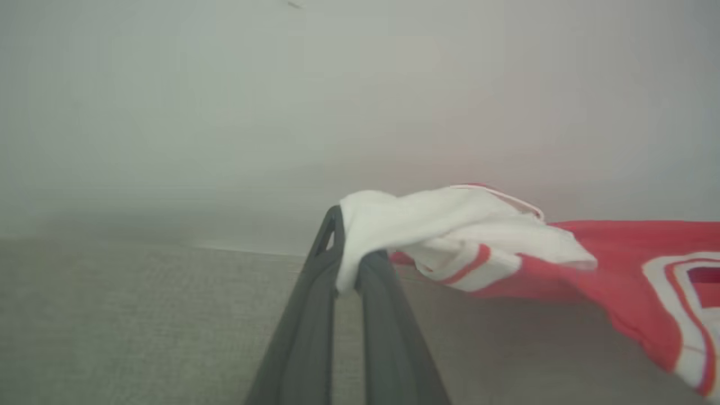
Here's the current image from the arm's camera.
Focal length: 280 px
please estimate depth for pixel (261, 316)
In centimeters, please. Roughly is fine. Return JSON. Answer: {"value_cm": 19}
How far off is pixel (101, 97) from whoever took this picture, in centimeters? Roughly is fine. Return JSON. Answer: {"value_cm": 28}
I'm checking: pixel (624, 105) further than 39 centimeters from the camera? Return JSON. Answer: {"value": false}
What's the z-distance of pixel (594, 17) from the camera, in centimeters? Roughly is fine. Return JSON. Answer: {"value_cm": 22}
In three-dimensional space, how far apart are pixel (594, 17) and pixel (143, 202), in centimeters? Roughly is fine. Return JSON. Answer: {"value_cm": 49}
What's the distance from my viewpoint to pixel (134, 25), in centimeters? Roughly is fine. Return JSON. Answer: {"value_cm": 24}
